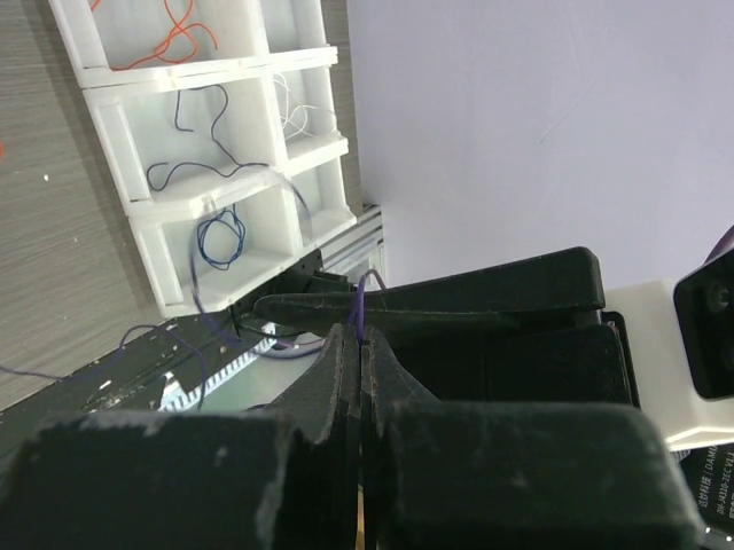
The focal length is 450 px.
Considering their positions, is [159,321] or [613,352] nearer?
[613,352]

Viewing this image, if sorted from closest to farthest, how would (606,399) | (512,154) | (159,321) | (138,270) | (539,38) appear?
(606,399) → (138,270) → (159,321) → (539,38) → (512,154)

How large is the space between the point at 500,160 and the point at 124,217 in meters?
0.568

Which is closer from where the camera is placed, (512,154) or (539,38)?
(539,38)

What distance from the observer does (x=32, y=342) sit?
0.420m

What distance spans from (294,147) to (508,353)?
1.710ft

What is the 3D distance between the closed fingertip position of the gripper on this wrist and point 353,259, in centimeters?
72.6

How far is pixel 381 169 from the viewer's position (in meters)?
0.876

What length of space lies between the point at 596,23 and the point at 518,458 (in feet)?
2.430

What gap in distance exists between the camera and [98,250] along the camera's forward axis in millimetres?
457

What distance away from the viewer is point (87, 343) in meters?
0.463

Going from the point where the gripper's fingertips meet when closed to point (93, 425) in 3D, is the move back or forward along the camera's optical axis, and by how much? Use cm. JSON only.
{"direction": "back", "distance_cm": 11.6}

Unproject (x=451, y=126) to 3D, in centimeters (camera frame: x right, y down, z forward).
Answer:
(14.2, -25.9, 76.9)

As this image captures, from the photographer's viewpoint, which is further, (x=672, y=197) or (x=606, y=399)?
(x=672, y=197)

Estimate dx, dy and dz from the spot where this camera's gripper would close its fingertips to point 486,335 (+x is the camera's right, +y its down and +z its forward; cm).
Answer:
(4.9, 0.4, 2.4)

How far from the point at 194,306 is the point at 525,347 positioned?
1.386ft

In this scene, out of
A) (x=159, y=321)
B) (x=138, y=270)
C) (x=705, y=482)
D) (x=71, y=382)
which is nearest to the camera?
(x=705, y=482)

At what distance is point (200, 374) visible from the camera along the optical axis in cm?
59.4

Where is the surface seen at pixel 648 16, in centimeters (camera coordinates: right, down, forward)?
(36.2, -33.7, 57.5)

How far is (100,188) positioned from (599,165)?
66.2cm

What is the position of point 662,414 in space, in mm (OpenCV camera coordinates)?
(101, 47, 153)

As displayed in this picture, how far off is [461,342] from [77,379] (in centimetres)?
44.6

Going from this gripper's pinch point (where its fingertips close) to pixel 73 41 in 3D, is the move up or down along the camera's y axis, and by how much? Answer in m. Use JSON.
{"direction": "up", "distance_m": 0.219}

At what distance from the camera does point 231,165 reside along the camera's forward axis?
1.846 feet

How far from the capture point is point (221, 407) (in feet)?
2.095

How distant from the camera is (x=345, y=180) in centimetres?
80.9

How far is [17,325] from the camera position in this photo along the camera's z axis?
0.407 metres
